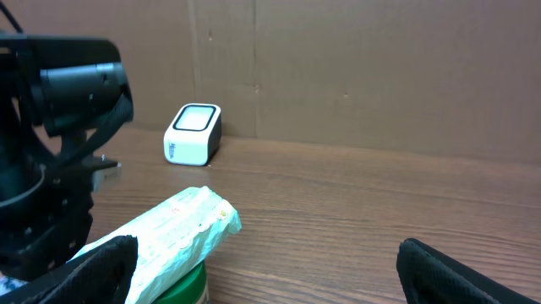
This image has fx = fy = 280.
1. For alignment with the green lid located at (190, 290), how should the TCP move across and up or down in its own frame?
left: 54 mm and down: 96 mm
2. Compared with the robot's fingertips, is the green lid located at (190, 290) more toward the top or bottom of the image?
bottom
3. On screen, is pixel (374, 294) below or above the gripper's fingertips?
below
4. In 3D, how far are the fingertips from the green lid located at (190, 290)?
125 mm
